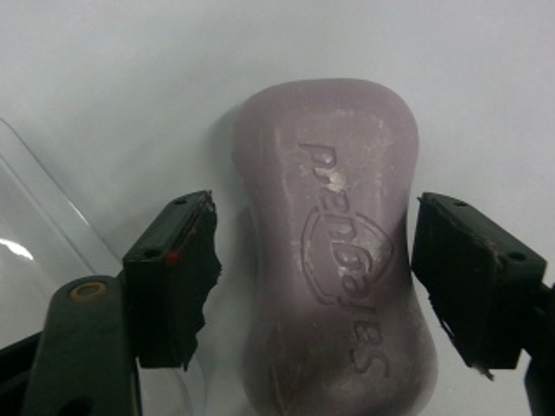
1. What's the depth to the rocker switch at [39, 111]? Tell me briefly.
I can't tell, because I don't see any rocker switch.
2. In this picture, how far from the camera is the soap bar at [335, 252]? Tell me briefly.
The soap bar at [335, 252] is at a depth of 89 mm.
